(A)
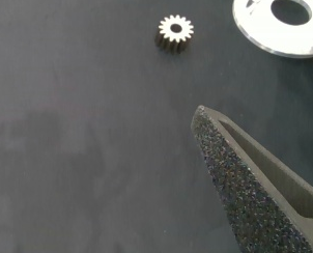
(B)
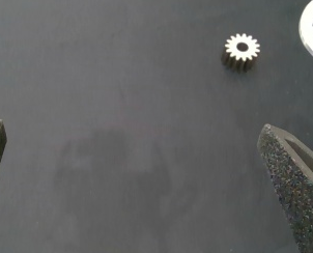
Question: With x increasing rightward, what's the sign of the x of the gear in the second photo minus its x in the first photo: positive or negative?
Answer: positive

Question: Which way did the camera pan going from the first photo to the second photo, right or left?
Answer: left

